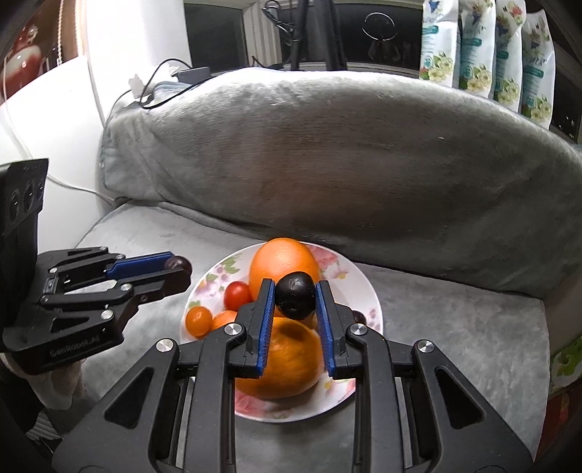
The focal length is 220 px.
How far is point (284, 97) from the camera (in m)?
0.165
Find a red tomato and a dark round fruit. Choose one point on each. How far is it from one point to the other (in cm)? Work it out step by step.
Red tomato: pixel (237, 295), depth ≈ 19.4 cm
Dark round fruit: pixel (295, 297), depth ≈ 11.4 cm
Offset across the image ≈ 5.7 cm
Depth offset = 19.4 - 11.4 = 8.0 cm
Total distance = √(offset across the image² + depth offset²) = √(5.7² + 8.0²) = 9.8 cm
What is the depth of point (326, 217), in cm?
22.5
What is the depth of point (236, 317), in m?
0.091
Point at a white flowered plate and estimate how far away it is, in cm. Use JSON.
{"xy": [367, 287], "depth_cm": 19.1}
